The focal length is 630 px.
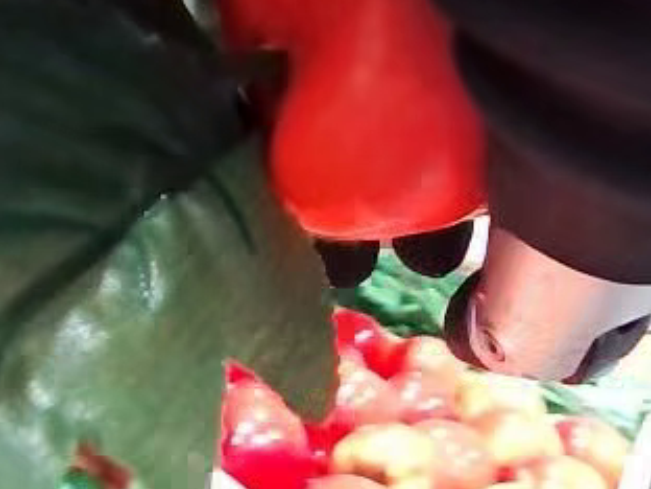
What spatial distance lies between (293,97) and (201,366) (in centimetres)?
3.6

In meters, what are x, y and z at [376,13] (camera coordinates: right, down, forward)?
(0.006, -0.026, 0.072)

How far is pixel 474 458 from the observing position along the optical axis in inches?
17.18

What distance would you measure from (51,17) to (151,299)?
0.033m

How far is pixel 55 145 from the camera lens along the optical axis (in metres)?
0.070

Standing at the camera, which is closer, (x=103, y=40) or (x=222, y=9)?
(x=103, y=40)

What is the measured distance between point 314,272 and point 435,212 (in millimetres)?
22

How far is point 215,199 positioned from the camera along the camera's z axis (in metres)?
0.080

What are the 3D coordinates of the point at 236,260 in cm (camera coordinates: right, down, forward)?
(-1.2, 0.2, 8.2)

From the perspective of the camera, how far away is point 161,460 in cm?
7.7

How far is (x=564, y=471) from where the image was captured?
17.60 inches

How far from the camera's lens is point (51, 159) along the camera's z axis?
70 mm

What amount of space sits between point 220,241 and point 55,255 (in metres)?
0.020

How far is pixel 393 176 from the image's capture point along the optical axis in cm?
7.9

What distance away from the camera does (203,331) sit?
7.9 centimetres

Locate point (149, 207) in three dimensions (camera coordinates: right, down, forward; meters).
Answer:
(-0.021, -0.004, 0.075)

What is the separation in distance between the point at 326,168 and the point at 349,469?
1.145ft

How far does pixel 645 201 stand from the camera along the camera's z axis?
6.4 centimetres

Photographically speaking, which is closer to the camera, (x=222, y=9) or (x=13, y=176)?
(x=13, y=176)
